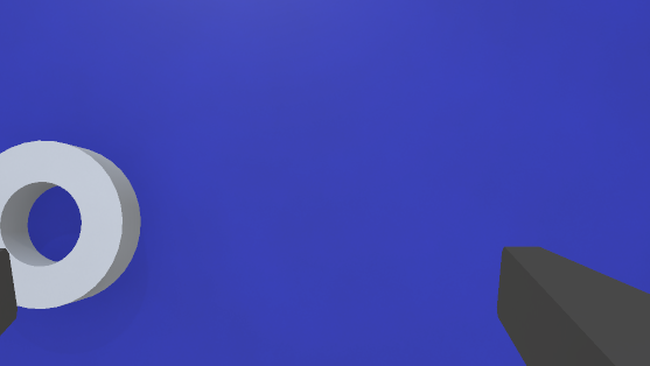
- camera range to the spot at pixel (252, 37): 0.240 metres
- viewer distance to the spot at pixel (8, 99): 0.243 metres
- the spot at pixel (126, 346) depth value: 0.235 metres
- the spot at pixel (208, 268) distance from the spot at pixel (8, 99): 0.111 metres
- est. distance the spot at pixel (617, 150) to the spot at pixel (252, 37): 0.150 metres
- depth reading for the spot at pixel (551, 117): 0.232 metres
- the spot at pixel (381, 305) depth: 0.231 metres
